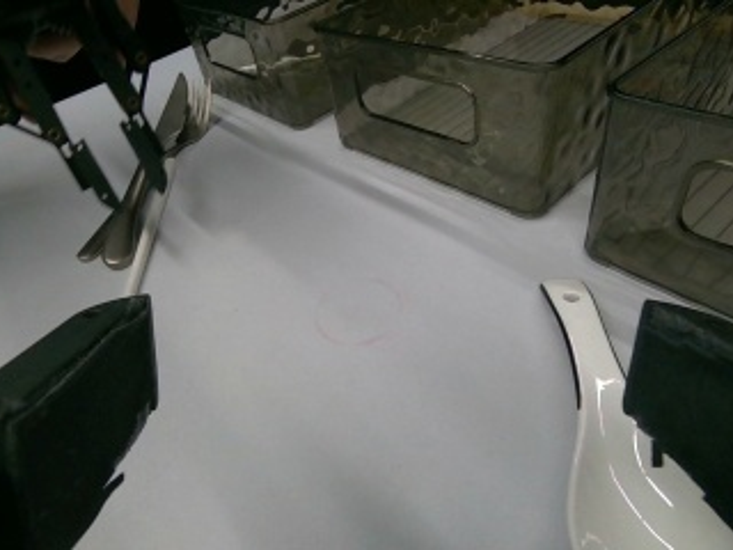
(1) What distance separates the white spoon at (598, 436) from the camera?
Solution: The z-distance from the camera to the white spoon at (598, 436) is 16.7 cm.
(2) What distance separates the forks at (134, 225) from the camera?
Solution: The z-distance from the camera to the forks at (134, 225) is 30.1 cm.
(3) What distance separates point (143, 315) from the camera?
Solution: The z-distance from the camera to point (143, 315) is 7.9 cm.
